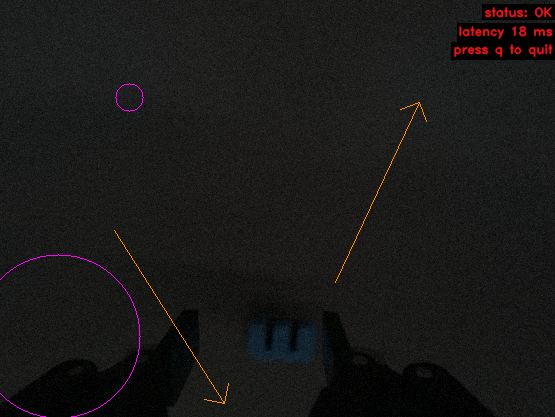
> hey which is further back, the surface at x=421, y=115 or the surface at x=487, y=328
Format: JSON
{"value": "surface at x=487, y=328"}
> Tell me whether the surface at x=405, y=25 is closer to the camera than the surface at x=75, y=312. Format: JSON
{"value": true}
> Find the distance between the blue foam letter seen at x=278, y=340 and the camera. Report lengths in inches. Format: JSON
{"value_in": 7.3}
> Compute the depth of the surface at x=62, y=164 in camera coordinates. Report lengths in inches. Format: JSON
{"value_in": 6.6}
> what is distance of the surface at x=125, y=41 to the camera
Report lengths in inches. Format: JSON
{"value_in": 6.0}
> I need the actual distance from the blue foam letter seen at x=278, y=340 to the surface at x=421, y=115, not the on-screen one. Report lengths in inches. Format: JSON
{"value_in": 5.4}
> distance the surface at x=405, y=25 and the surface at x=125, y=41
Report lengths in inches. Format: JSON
{"value_in": 5.0}
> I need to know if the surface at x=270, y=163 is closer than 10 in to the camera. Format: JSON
{"value": true}
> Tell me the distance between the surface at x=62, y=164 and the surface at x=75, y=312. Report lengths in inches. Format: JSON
{"value_in": 3.3}
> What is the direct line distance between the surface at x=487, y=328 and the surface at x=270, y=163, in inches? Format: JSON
{"value_in": 6.1}
